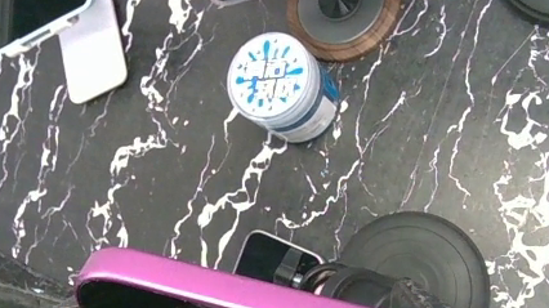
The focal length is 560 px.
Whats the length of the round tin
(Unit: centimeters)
8.6 cm.
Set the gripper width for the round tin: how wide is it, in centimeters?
6.1 cm.
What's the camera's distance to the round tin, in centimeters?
38.5 cm.
